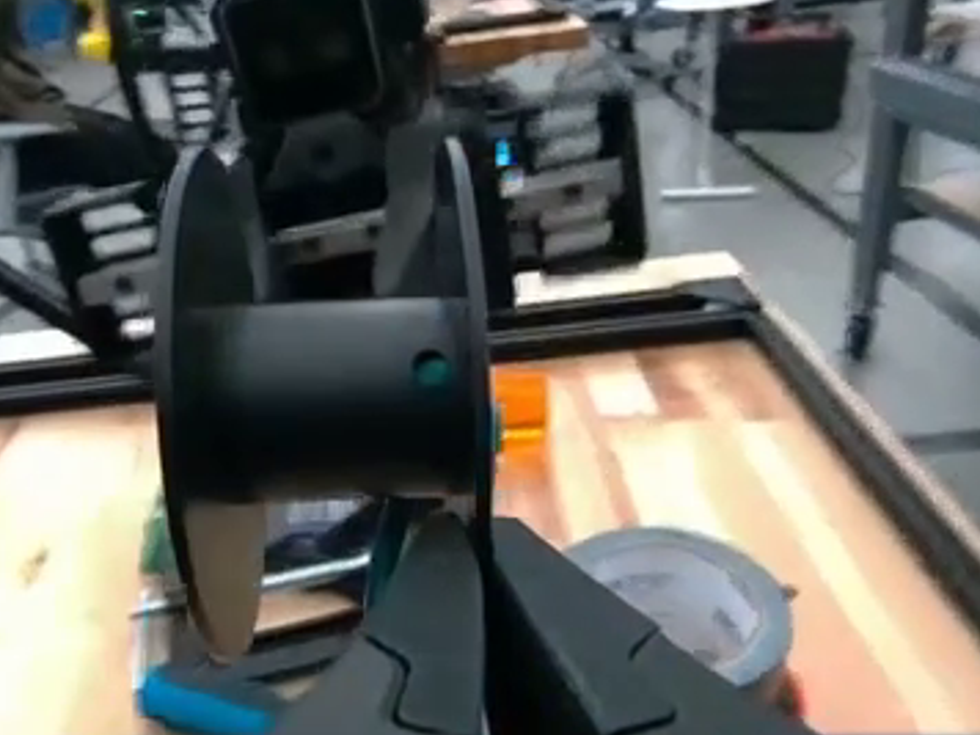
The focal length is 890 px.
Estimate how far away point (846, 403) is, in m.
0.634
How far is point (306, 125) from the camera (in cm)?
27.9
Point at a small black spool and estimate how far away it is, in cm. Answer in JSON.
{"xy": [320, 395], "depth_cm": 11.4}
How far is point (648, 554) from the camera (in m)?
0.437
